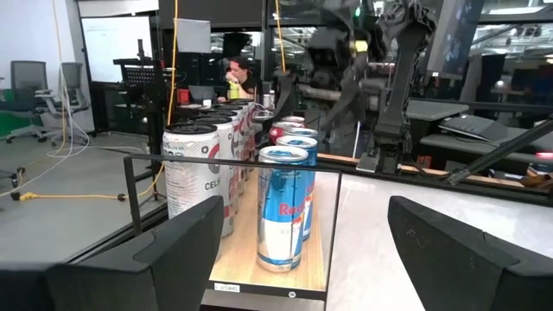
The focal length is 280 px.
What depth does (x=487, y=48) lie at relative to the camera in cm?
308.9

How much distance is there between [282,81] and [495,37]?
3731 millimetres

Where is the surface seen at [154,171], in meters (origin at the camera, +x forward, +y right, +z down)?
(2.784, -1.245, 0.133)

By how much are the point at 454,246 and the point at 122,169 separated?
11.064 ft

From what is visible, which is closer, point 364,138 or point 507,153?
point 507,153

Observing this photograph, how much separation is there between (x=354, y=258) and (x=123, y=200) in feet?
7.742

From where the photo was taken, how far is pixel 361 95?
38.1cm

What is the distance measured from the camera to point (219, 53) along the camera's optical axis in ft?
11.682

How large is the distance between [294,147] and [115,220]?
2.124 meters

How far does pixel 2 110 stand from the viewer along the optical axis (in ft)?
10.353

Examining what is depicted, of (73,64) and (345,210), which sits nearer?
(345,210)

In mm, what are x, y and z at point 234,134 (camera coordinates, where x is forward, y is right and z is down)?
(362, -57, -31)

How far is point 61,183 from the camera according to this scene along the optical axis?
2567mm

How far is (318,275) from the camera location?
0.314 meters

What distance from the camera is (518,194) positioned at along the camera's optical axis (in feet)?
2.148

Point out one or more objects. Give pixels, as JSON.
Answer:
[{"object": "person", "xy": [233, 78]}]

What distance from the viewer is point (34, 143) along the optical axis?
3749 millimetres

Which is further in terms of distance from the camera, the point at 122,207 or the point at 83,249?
the point at 122,207
